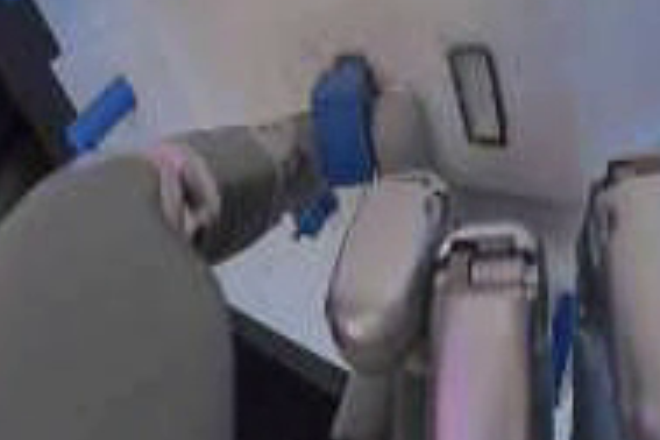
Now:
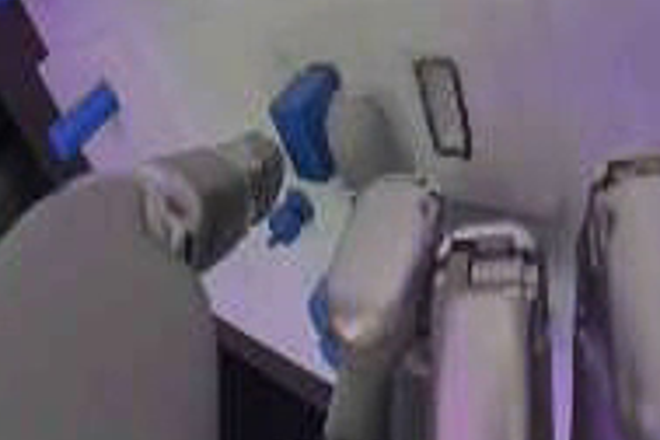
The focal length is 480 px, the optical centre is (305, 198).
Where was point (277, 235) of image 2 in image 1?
[302, 229]
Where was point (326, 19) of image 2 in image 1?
[355, 8]
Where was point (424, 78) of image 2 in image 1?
[457, 66]
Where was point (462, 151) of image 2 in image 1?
[497, 140]
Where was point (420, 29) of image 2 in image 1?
[454, 17]
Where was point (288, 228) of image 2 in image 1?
[312, 222]
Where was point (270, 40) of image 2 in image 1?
[296, 30]
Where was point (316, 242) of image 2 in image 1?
[340, 234]
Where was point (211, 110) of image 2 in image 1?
[232, 103]
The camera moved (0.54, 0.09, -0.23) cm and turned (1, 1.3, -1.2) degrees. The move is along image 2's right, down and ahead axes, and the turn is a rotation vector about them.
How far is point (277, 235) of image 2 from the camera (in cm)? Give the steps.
Same point in image 1: (302, 229)
Lens distortion: too large to triangulate
Depth by eye ≈ 19.5 cm
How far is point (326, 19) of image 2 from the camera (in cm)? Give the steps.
Same point in image 1: (355, 8)
Lens distortion: too large to triangulate
Depth by eye ≈ 12.4 cm
